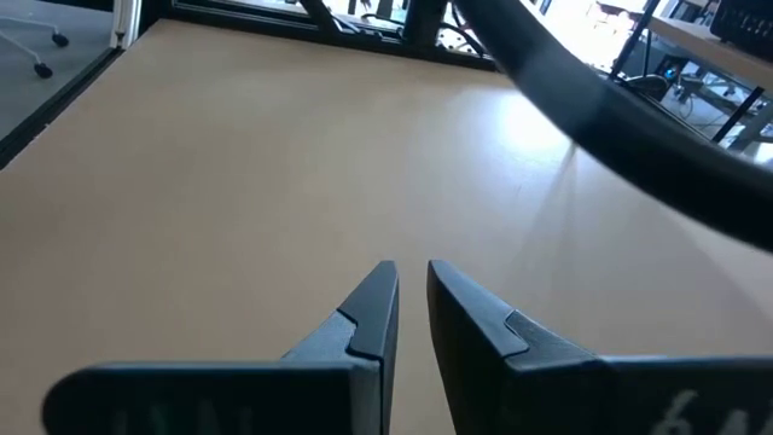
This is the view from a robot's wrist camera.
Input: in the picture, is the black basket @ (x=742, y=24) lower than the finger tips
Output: no
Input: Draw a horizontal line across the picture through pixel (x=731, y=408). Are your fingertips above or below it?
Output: above
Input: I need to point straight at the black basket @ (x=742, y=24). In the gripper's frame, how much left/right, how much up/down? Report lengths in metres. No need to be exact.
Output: 0.29 m right, 0.09 m up
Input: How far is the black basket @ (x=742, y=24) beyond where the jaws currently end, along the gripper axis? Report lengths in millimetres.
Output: 277 mm
